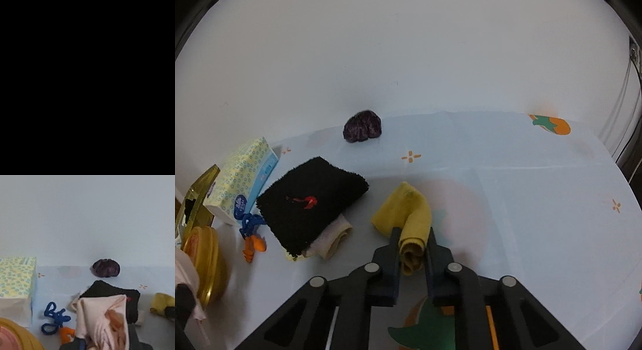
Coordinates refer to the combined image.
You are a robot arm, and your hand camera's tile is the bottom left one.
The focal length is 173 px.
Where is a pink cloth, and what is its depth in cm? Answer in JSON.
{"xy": [102, 330], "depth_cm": 9.7}
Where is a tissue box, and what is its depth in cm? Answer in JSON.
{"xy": [4, 288], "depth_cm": 19.1}
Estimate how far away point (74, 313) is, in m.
0.26
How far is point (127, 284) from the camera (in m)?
0.37
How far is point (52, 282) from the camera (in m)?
0.32
